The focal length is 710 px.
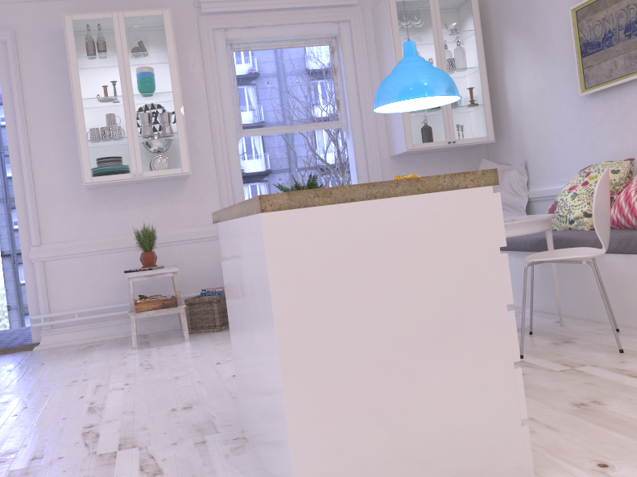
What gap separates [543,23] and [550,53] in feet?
0.79

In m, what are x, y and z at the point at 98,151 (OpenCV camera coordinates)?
(-1.68, -0.66, 5.38)

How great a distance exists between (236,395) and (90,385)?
1.08m

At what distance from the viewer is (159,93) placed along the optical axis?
549cm

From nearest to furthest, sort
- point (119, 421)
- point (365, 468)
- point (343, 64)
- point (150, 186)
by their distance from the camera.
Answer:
point (365, 468), point (119, 421), point (150, 186), point (343, 64)

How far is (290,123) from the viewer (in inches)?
248

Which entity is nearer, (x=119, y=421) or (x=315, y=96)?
(x=119, y=421)

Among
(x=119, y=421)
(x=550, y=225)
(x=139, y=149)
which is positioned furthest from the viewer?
(x=139, y=149)

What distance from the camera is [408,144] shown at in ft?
19.7

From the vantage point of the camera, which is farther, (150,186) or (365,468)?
(150,186)

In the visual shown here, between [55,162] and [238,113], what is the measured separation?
5.19 feet

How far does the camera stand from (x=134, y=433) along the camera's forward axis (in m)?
2.85

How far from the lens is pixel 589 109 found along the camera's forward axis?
511 cm

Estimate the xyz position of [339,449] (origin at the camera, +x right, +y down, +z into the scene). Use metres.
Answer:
(0.05, 0.53, 1.82)

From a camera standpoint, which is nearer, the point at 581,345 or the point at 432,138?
the point at 581,345

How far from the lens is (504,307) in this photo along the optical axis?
193 cm

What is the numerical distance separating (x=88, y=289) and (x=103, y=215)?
61 cm

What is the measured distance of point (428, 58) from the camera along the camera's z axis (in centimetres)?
605

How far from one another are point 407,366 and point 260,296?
432mm

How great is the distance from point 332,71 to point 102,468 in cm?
465

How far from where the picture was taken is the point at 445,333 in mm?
1893

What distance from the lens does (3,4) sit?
5.58 m

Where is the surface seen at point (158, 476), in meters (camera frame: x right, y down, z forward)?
(-0.52, 0.77, 2.31)
